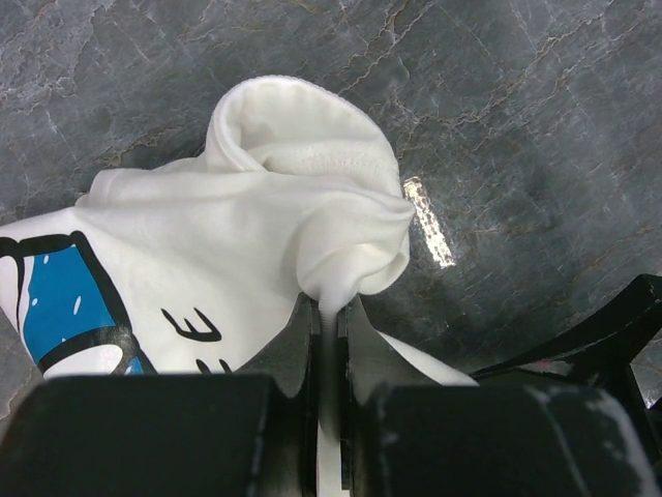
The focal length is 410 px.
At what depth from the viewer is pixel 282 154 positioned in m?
0.15

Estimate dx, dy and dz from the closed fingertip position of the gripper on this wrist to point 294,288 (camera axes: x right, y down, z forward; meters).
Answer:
(-0.015, -0.004, 0.009)

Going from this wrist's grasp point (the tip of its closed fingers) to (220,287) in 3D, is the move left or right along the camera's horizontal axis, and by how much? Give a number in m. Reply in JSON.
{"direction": "left", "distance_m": 0.048}

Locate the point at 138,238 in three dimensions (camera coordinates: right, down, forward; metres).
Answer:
(-0.085, -0.005, 0.172)

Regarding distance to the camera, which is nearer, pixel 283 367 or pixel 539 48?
pixel 283 367

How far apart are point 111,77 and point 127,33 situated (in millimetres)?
24

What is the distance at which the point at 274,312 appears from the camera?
0.17 meters

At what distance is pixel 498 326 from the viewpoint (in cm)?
25.2

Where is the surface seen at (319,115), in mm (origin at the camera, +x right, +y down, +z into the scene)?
(-6, -49, 148)

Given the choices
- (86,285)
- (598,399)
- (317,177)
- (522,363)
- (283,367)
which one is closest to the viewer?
(598,399)

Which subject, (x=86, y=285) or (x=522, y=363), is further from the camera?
(x=522, y=363)

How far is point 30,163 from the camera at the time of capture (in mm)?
221

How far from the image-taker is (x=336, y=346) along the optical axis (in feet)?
0.33

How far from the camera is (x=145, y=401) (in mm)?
33

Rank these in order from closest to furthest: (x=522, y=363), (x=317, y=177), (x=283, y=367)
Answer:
(x=283, y=367) → (x=317, y=177) → (x=522, y=363)

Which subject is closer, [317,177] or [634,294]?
[317,177]

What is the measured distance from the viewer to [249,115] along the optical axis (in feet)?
0.49

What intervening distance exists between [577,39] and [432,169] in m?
0.10

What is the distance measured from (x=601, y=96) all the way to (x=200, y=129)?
0.23 m

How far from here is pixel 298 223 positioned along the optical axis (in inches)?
5.69

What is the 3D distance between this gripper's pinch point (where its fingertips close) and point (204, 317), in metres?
0.07

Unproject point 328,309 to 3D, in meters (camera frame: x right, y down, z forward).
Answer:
(-0.003, 0.017, 0.121)

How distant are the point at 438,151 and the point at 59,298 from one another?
0.20 metres

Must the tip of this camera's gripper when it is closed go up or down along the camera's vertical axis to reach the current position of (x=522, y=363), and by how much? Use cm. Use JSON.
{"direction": "down", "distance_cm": 4.2}

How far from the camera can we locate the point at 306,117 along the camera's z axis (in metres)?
0.15

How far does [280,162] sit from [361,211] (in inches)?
1.63
